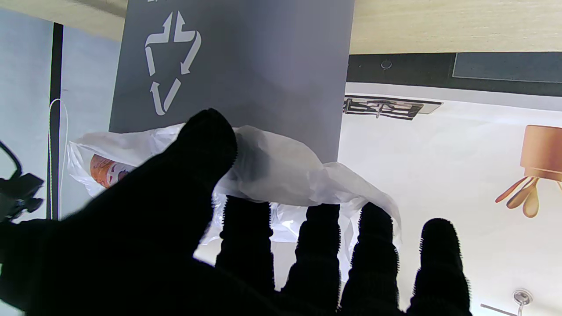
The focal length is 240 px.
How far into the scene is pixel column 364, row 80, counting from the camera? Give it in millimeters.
553 millimeters

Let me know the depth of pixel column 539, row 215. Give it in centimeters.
42 centimeters

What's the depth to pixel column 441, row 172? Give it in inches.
19 inches

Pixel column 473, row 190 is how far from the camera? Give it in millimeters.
467 millimeters

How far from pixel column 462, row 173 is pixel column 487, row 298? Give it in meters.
0.23 meters

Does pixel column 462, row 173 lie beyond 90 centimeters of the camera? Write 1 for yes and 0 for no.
0

